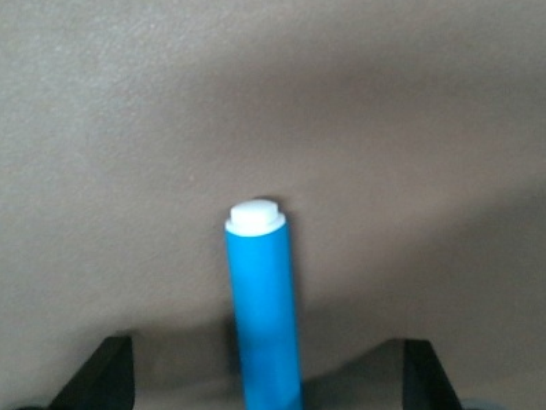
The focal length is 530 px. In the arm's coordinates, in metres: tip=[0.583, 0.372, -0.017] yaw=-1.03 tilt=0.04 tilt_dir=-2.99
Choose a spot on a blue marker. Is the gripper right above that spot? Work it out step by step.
Blue marker: at (270, 347)
Going straight down, the gripper lands at: (273, 358)
Offset right in the image ≈ 0.002 m
Offset up in the image ≈ 0.014 m
Image right, in the arm's axes = (cos(yaw), sin(yaw)) = (cos(-1.03), sin(-1.03)) = (0.515, -0.857)
Image up, in the arm's axes = (-sin(yaw), cos(yaw)) = (0.857, 0.515)
Move = offset right * image right + offset up * image up = 0.002 * (0.515, -0.857) + 0.014 * (0.857, 0.515) = (0.013, 0.005) m
Target = tip + move = (0.583, 0.372) + (0.013, 0.005) = (0.596, 0.377) m
Distance to move = sqrt(0.013^2 + 0.005^2) = 0.014 m
Lined up (within 0.02 m)? 0.014 < 0.02, so yes
